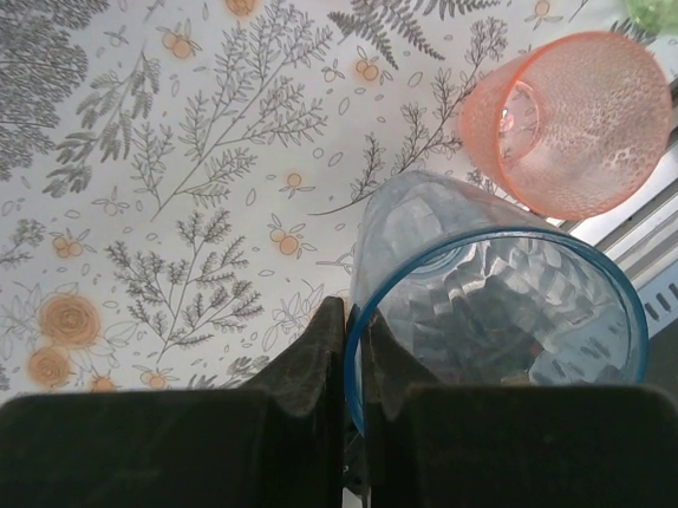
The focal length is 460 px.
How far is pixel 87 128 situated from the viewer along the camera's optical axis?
0.28 meters

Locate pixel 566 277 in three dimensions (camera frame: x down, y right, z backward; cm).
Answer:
(0.7, 7.0, -14.0)

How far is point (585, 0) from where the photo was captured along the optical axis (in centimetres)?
26.4

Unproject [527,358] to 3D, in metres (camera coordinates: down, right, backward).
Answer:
(0.036, 0.065, -0.158)

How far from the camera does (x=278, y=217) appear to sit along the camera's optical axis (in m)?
0.30

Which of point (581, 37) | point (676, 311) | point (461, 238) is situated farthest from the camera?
point (676, 311)

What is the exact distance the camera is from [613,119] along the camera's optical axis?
224mm

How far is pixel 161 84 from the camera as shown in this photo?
0.885 ft

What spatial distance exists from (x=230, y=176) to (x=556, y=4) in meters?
0.22

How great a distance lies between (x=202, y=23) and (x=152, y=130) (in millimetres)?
68

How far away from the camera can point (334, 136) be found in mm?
283

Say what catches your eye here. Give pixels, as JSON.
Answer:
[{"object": "blue glass", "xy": [494, 310]}, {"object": "pink glass", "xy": [579, 122]}]

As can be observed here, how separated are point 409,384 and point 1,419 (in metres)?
0.06

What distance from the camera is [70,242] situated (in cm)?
29.7

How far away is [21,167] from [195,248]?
4.43 inches

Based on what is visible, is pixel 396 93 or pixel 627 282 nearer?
pixel 627 282

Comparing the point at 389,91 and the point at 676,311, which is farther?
the point at 676,311

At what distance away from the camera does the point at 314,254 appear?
12.03 inches
